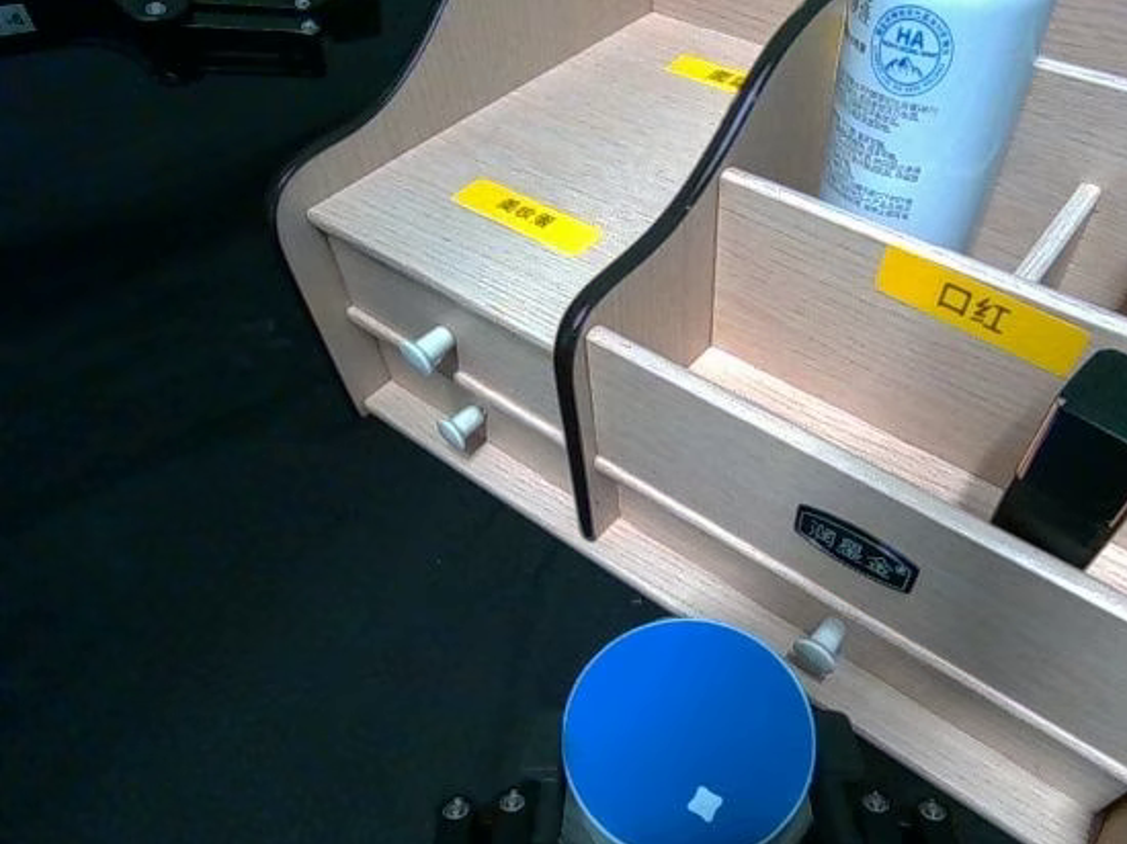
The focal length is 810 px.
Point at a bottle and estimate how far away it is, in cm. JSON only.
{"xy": [935, 68], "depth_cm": 17.2}
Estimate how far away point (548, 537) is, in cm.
26.6
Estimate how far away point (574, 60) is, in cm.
29.7
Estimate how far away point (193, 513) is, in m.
0.28
